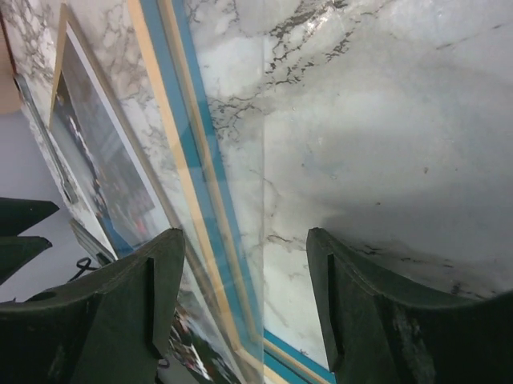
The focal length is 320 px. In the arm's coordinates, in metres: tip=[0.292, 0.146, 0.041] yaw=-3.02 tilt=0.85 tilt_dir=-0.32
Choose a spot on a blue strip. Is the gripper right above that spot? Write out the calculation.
Blue strip: pixel (294, 354)
Where the gripper would land: (283, 212)
Gap right in the image ~ 0.013 m
Gap up in the image ~ -0.114 m
Image right, in the arm's axes = (cos(yaw), sin(yaw)) = (cos(-3.02), sin(-3.02)) = (-0.993, -0.121)
Image up, in the arm's axes = (-sin(yaw), cos(yaw)) = (0.121, -0.993)
Move = gap right * image right + gap up * image up = 0.013 * (-0.993, -0.121) + (-0.114) * (0.121, -0.993) = (-0.027, 0.112) m
Target = tip + move = (0.292, 0.146) + (-0.027, 0.112) = (0.265, 0.258) m
Distance to move = sqrt((-0.027)**2 + 0.112**2) = 0.115 m
Lined up (within 0.02 m)? 0.115 >= 0.02, so no
